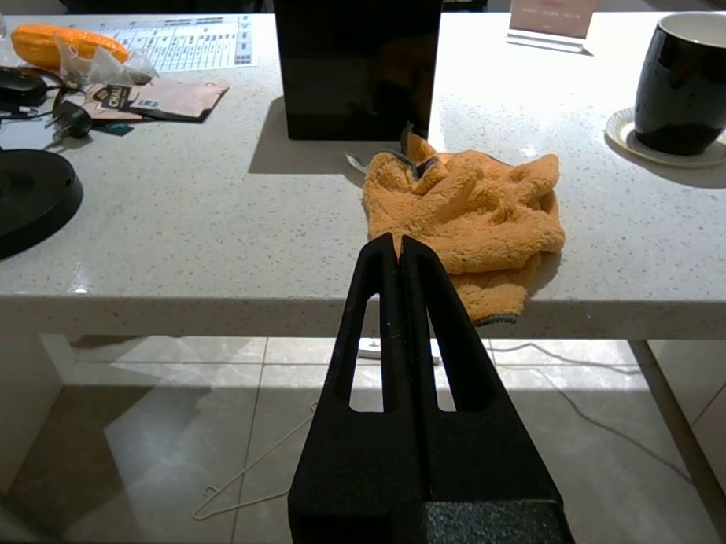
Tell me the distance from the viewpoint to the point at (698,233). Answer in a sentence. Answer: The point at (698,233) appears at a camera distance of 15 inches.
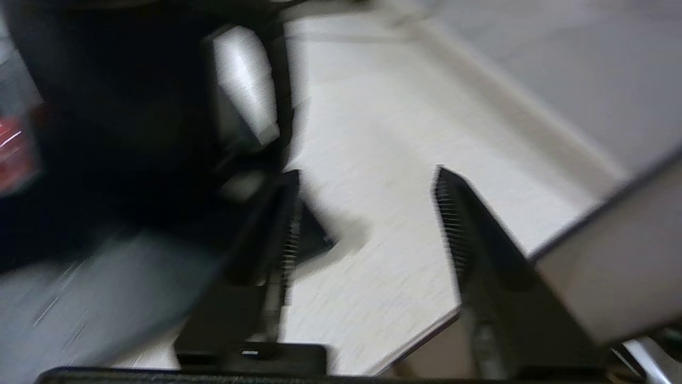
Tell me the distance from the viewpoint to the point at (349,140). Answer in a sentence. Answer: The point at (349,140) appears at a camera distance of 16 inches.
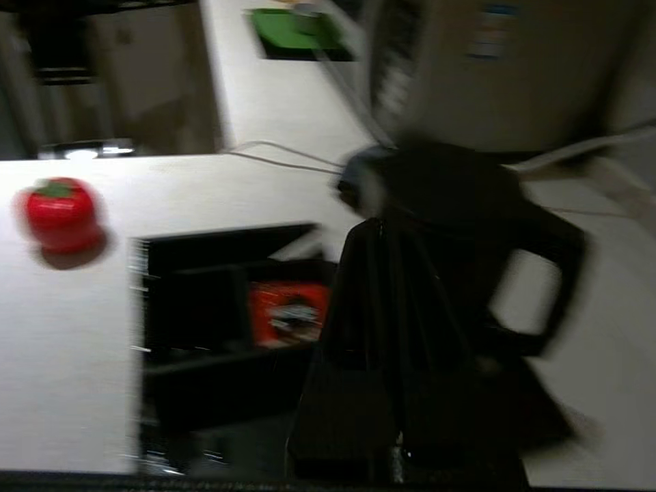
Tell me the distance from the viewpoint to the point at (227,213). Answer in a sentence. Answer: The point at (227,213) appears at a camera distance of 22 inches.
